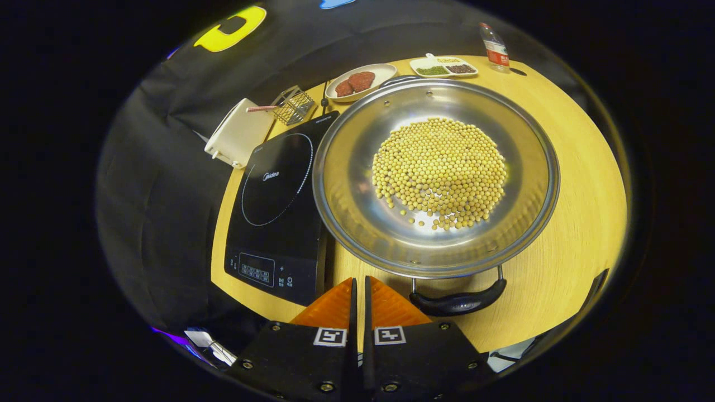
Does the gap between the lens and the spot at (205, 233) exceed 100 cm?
Nope
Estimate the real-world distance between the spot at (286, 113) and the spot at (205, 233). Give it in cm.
It's about 73.6 cm.
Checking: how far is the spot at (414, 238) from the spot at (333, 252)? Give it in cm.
About 12.8 cm, straight-line.
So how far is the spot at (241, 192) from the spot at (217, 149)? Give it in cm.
About 18.0 cm apart.
